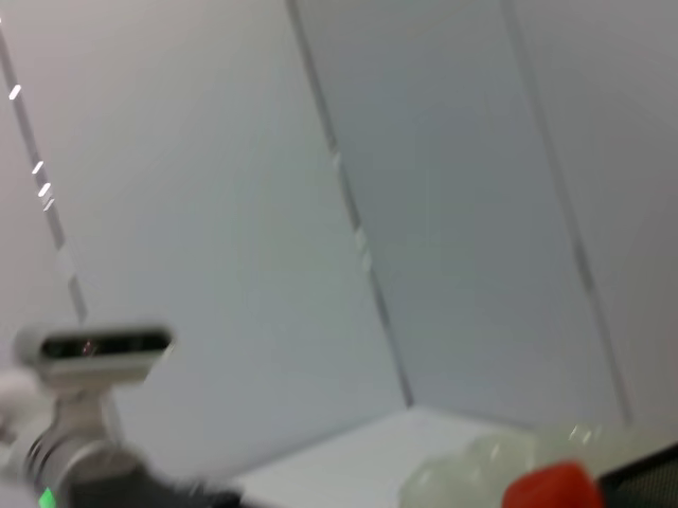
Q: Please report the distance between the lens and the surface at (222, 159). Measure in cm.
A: 90.3 centimeters
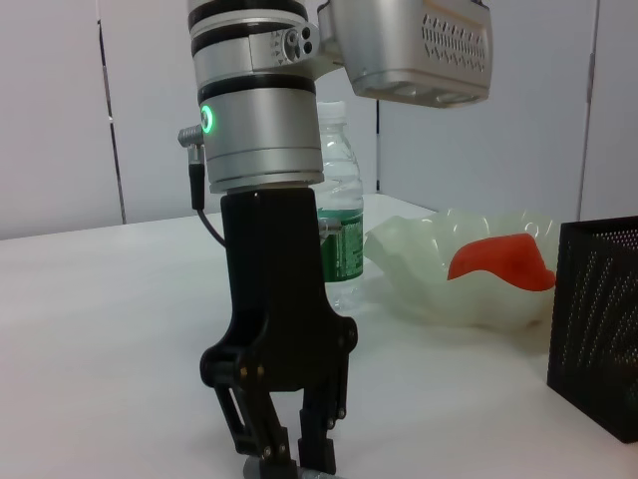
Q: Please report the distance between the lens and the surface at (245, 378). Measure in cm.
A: 25.5 centimeters
